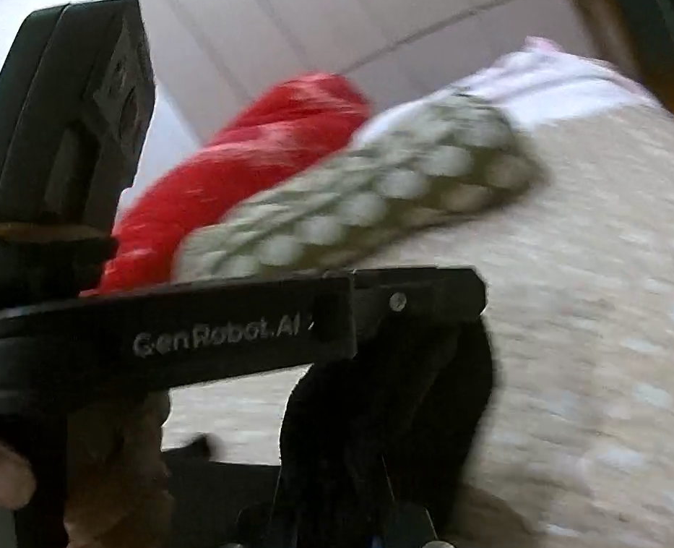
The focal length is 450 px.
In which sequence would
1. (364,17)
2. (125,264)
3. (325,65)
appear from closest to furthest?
(125,264) → (364,17) → (325,65)

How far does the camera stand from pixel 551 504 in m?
0.17

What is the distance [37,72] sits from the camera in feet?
0.26

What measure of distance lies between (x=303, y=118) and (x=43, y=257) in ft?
4.04

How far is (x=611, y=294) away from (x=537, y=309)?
5.4cm

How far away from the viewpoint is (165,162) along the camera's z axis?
233.3cm

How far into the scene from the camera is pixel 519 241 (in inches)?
14.65

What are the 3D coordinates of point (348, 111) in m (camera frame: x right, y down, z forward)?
(0.039, -0.519, 1.354)

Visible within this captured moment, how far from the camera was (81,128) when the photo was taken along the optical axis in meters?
0.09

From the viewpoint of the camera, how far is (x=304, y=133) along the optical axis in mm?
1134

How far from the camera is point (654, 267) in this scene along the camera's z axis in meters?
0.24

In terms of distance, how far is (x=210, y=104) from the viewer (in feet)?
7.87

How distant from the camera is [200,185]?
2.794ft

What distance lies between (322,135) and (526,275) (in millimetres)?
948

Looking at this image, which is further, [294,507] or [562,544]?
[562,544]

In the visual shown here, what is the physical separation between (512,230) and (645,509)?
0.954 feet

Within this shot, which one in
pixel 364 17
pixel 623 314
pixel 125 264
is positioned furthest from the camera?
pixel 364 17

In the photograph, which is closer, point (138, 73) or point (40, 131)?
point (40, 131)

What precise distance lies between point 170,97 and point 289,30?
86.1 cm

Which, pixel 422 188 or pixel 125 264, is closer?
pixel 422 188

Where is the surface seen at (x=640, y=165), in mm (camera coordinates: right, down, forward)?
(302, -124, 366)

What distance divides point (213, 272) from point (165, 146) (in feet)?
7.05

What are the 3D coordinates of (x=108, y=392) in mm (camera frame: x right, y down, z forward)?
(-39, 19, 68)
